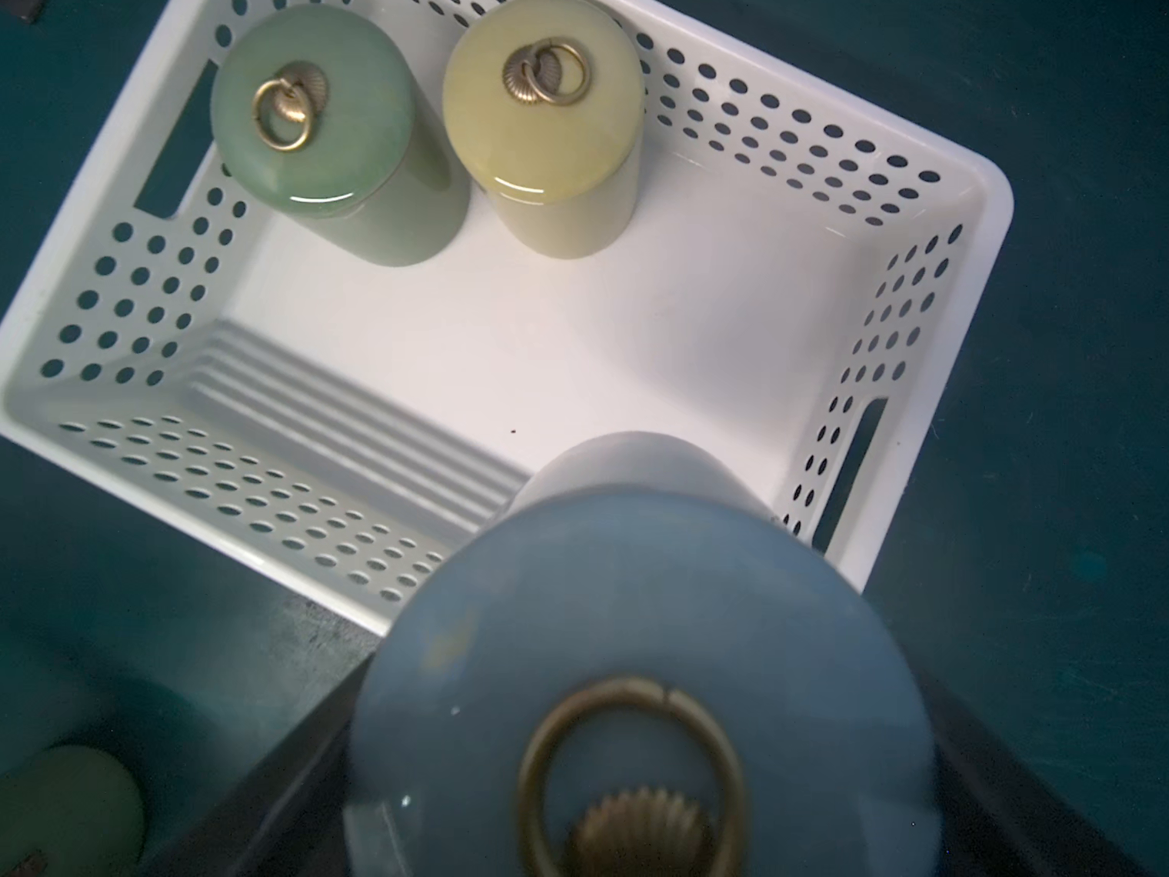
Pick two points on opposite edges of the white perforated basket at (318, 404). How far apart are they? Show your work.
True size: about 33.7 cm
Opposite edges: (106, 123), (898, 497)
Apparent size = sqrt((898 - 106)^2 + (497 - 123)^2) = 876 px
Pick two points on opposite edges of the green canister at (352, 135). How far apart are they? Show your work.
True size: about 7.3 cm
Opposite edges: (251, 192), (423, 96)
Apparent size = sqrt((423 - 251)^2 + (192 - 96)^2) = 197 px
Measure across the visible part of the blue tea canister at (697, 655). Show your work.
True size: about 7.1 cm
Opposite edges: (377, 655), (900, 655)
Apparent size = 900 - 377 = 523 px
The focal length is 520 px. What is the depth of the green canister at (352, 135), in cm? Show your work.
Distance from the camera = focal length * true size / apparent size = 520 * 7.3 / 197 = 19.3 cm
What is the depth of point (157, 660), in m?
0.271
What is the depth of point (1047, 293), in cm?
28.3
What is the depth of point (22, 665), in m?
0.270
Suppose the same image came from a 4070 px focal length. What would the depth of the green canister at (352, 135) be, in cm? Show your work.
Distance from the camera = focal length * true size / apparent size = 4070 * 7.3 / 197 = 150.8 cm
